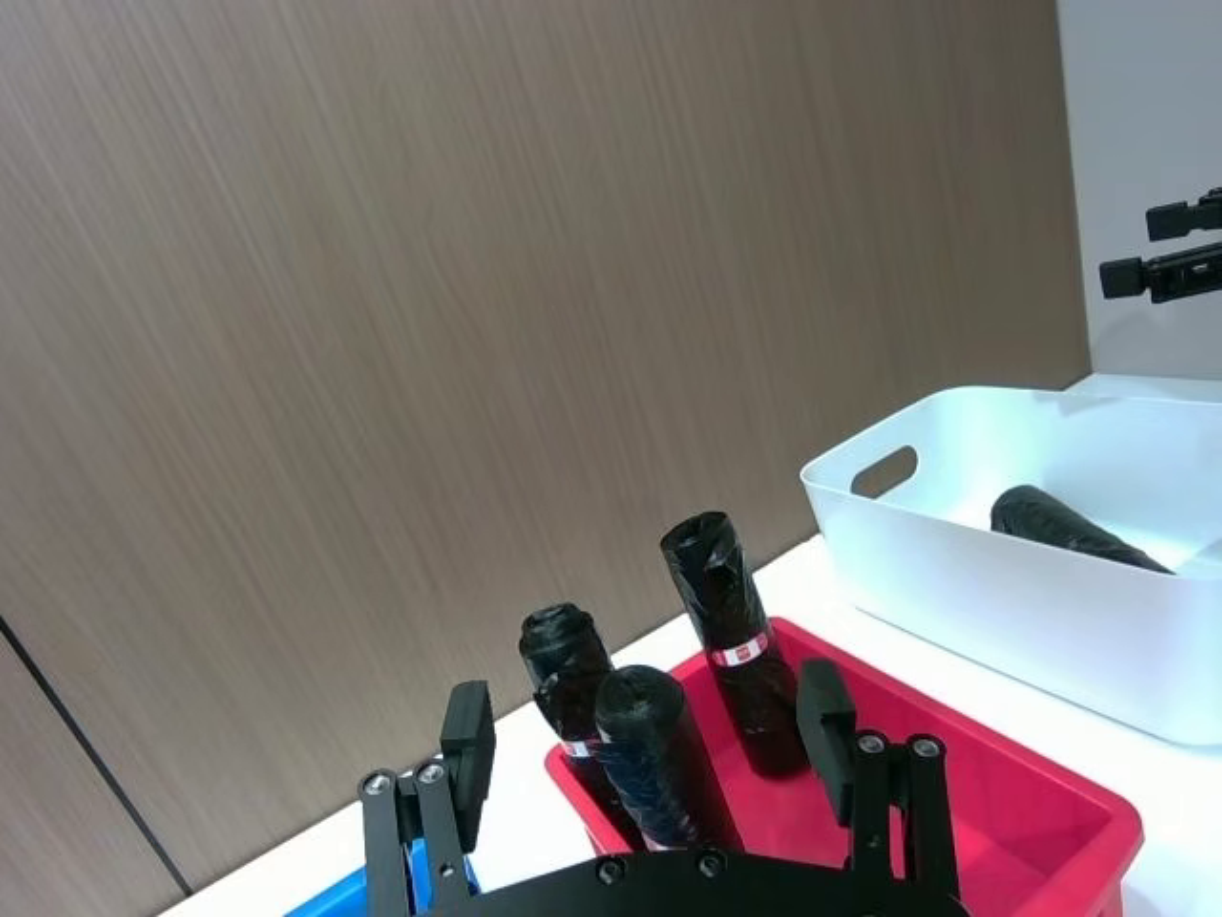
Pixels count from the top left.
The black tube at pixel [701, 549] length? (in cm) Answer: 16.2
Any idea how wide the black tube at pixel [701, 549] is? (in cm) Answer: 3.8
